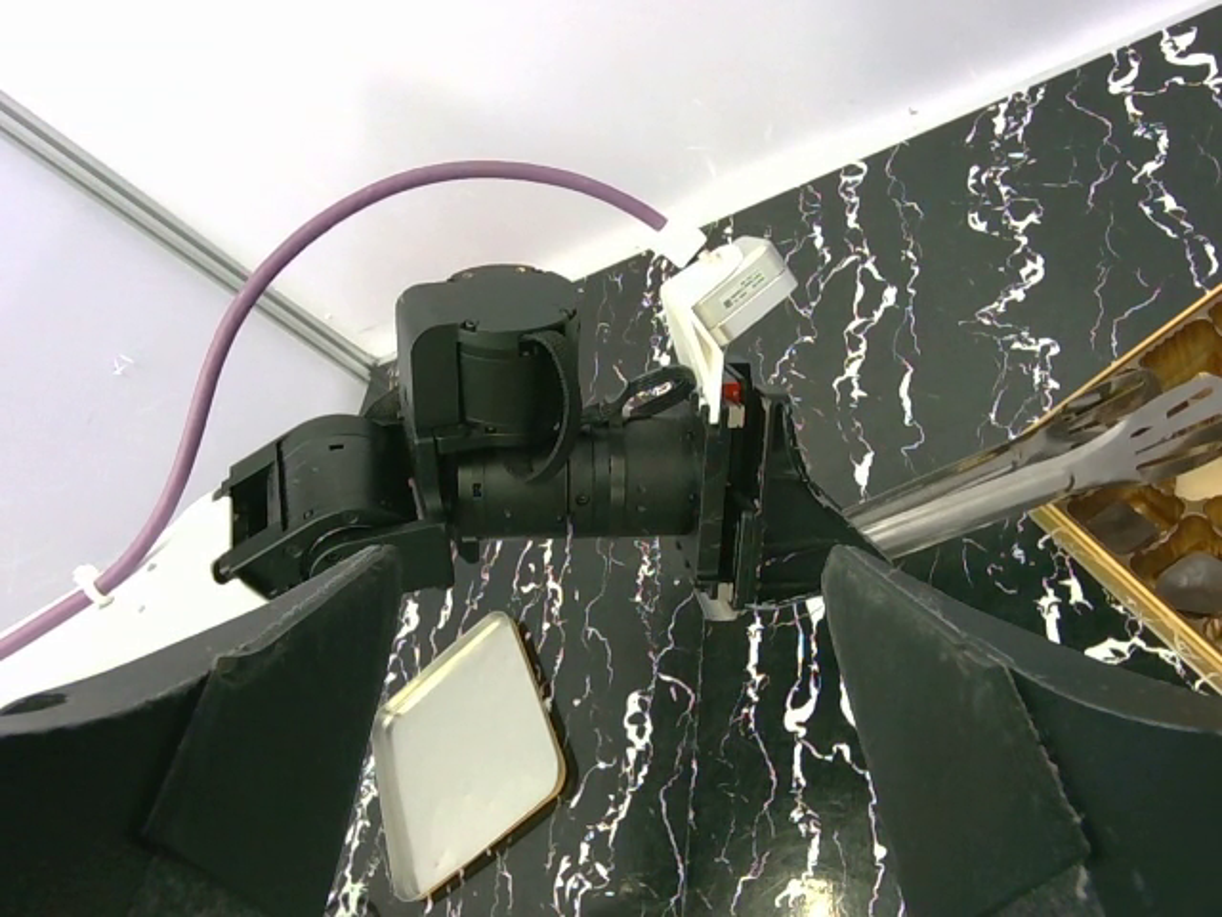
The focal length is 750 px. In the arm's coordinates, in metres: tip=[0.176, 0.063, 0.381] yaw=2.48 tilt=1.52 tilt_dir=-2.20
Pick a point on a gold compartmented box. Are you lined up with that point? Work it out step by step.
Gold compartmented box: at (1127, 533)
Where the gripper would land if lowered straight down: (1016, 845)
Gap right in the image ≈ 0.106 m
Gap up in the image ≈ 0.139 m
Image right, in the arm's axes = (cos(yaw), sin(yaw)) = (cos(2.48), sin(2.48)) = (-0.789, 0.614)
Image up, in the arm's axes = (-sin(yaw), cos(yaw)) = (-0.614, -0.789)
Move = gap right * image right + gap up * image up = 0.106 * (-0.789, 0.614) + 0.139 * (-0.614, -0.789) = (-0.169, -0.045) m
New position = tip + move = (0.176, 0.063) + (-0.169, -0.045) = (0.007, 0.018) m
Distance to move = sqrt((-0.169)^2 + (-0.045)^2) = 0.175 m
Lined up (within 0.02 m)? 0.175 >= 0.02, so no
